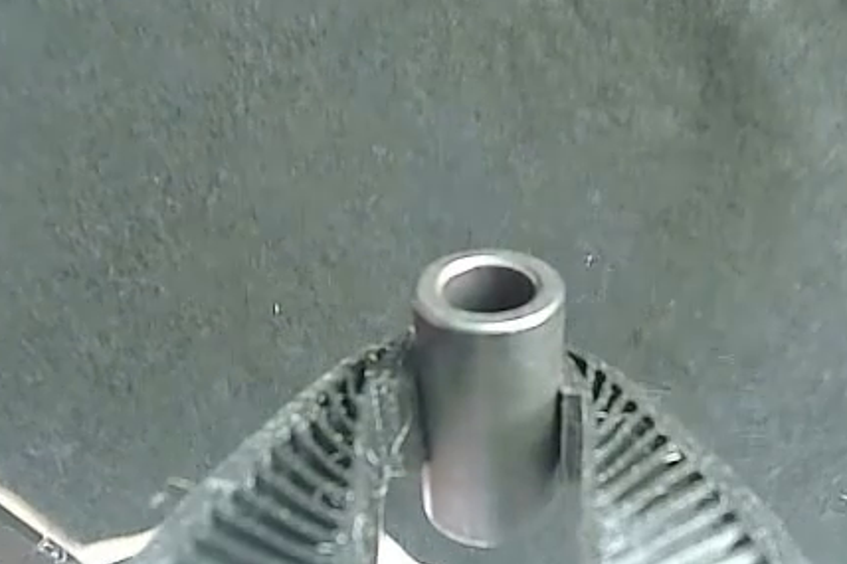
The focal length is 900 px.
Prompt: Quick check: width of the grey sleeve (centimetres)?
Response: 1.8cm.

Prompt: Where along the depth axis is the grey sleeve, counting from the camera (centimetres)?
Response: 10.7cm.

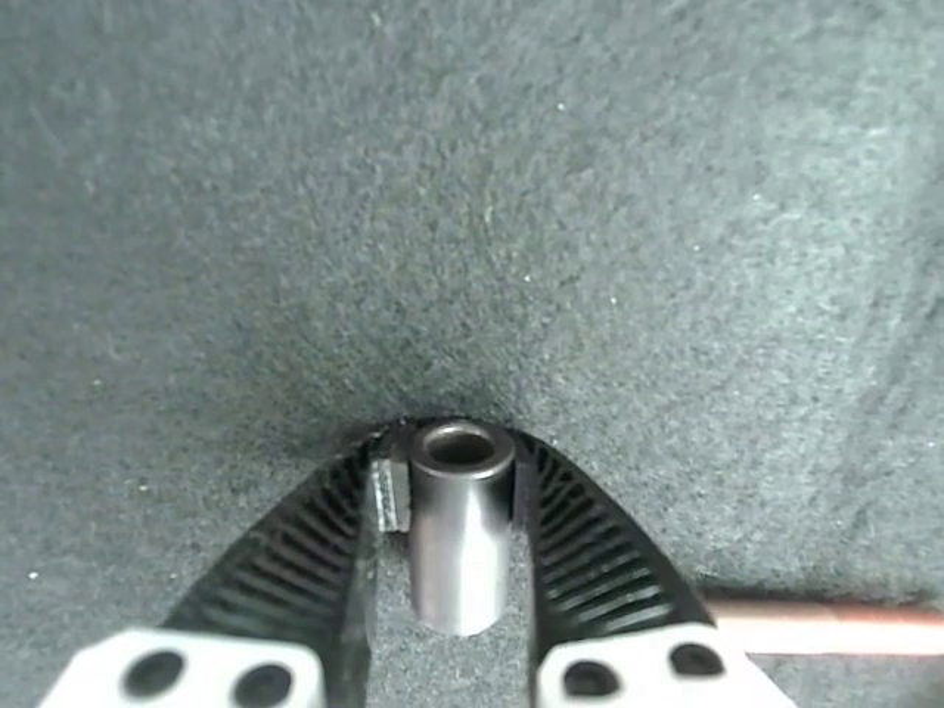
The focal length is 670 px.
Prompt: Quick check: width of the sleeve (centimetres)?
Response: 1.8cm.

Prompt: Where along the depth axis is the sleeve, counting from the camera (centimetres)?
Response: 11.8cm.

